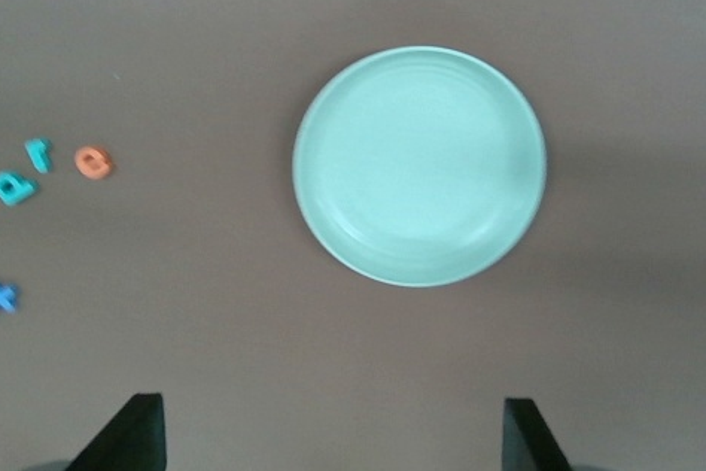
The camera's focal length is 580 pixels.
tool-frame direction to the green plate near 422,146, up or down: up
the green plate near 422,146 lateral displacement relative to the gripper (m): 0.05 right
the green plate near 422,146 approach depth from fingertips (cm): 32
